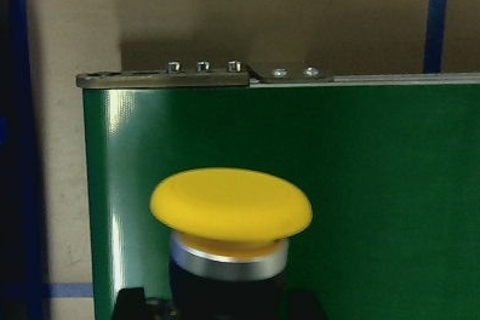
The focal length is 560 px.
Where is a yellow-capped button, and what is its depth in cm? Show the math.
Location: (234, 205)
Opposite edges: (150, 198), (310, 211)
Apparent span = √((310 - 150)² + (211 - 198)²) = 161 px
Actual span ≈ 4.1 cm
Distance = focal length · actual span / apparent span = 560 · 4.1 / 161 = 14.3 cm
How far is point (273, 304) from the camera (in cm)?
13.8
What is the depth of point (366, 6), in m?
0.319
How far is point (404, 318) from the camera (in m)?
0.283
